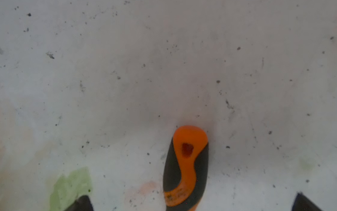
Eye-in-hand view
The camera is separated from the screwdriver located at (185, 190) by 11 centimeters.
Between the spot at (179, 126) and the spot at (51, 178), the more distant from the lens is the spot at (51, 178).
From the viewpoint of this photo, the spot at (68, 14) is 14 centimeters away.
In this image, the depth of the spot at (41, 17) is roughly 14 centimeters.
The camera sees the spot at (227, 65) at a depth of 12 centimeters.
